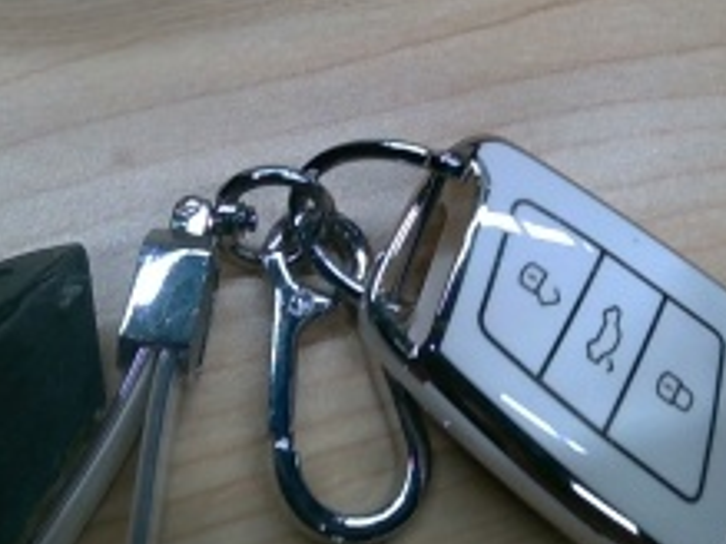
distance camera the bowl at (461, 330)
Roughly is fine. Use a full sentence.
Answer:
There isn't a bowl in this view.
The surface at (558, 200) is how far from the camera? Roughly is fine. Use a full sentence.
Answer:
Looking through the camera, the surface at (558, 200) is about 97 mm away.
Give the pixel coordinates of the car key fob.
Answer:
(595, 369)
